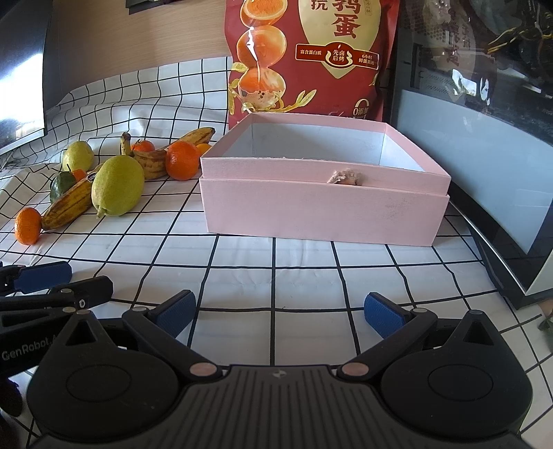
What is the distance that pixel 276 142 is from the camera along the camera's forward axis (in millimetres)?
347

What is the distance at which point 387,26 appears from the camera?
0.850 feet

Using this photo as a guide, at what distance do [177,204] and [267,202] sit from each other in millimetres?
120

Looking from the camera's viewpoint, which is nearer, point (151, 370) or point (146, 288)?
point (151, 370)

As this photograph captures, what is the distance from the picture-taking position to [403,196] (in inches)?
6.97

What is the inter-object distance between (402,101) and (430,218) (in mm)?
254

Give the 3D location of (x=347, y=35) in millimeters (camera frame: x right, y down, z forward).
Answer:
(94, -272, 267)

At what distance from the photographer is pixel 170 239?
0.209m

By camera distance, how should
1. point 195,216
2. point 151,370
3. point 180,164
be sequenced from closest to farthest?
point 151,370 → point 195,216 → point 180,164

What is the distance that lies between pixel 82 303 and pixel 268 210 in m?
0.148

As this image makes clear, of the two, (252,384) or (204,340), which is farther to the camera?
(204,340)

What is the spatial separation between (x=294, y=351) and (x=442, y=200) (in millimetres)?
158

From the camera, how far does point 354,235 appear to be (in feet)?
0.660

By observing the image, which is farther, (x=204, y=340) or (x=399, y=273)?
(x=399, y=273)

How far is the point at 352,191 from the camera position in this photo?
17.9 cm

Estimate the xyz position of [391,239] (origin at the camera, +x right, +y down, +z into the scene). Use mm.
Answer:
(93, 5, 200)

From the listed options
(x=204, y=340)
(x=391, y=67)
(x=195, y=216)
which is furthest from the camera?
(x=391, y=67)

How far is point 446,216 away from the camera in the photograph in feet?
0.808

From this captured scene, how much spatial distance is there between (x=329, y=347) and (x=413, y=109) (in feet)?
1.114

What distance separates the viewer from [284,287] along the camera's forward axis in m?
0.167

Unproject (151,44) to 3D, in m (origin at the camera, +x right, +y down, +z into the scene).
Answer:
(-0.253, -0.373, 0.359)

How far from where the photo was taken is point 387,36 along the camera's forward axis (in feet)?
0.885

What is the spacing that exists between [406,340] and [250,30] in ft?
1.352
